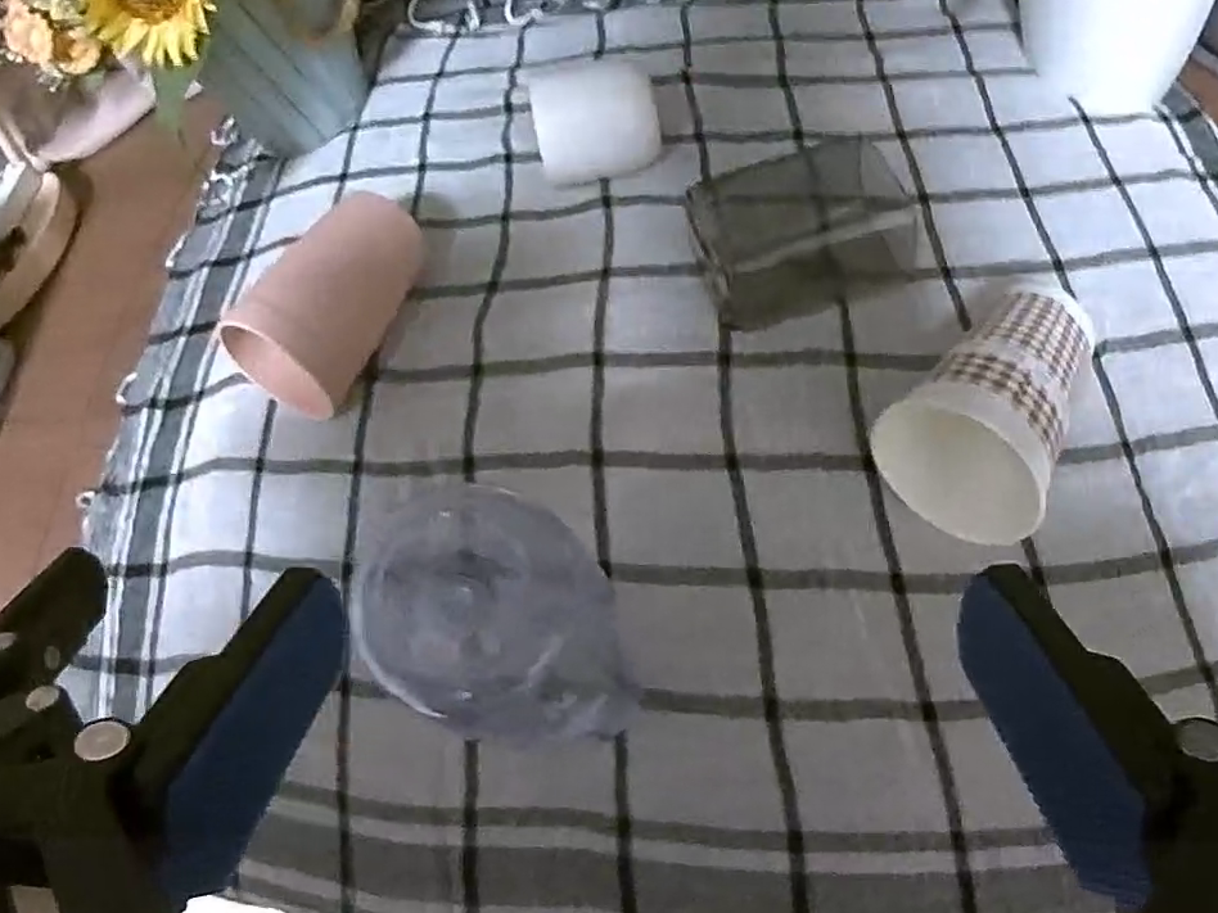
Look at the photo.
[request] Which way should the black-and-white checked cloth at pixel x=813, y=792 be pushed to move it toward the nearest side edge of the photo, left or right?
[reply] right
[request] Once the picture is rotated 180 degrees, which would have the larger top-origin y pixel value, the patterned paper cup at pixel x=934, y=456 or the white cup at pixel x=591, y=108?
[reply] the white cup
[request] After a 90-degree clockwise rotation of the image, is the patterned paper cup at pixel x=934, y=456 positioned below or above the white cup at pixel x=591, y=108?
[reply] below
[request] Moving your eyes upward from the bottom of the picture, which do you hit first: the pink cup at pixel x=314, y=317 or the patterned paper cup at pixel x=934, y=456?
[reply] the patterned paper cup
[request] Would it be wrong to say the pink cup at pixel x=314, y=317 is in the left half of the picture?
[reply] no
